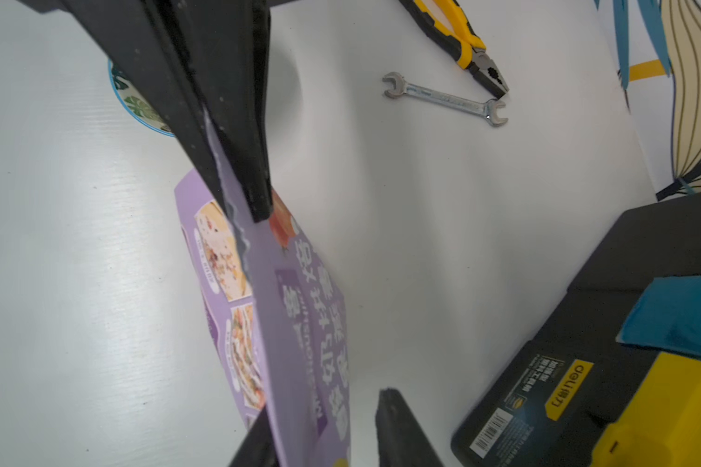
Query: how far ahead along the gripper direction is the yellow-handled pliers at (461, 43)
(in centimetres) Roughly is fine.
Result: 34 cm
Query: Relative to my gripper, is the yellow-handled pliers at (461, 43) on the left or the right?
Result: Right
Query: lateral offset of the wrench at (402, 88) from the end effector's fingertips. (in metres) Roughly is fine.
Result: Right 0.07 m
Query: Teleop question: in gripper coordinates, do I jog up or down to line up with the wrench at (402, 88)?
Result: Up
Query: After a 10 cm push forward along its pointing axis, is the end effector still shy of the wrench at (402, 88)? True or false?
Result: True
